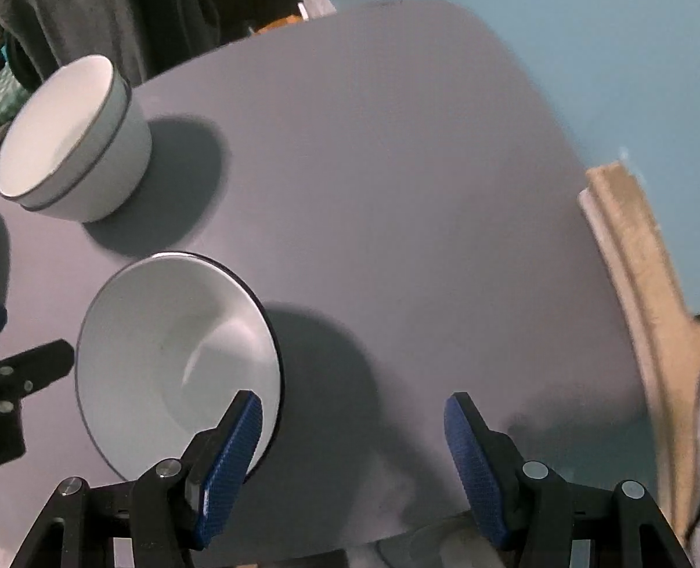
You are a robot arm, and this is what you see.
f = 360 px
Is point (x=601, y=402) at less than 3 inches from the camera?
Nope

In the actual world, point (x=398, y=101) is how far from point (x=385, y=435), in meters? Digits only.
0.210

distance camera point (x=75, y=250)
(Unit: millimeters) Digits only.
212

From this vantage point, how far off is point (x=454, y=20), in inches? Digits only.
9.6

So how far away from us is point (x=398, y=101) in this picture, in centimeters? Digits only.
22.1

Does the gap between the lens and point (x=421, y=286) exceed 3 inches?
Yep

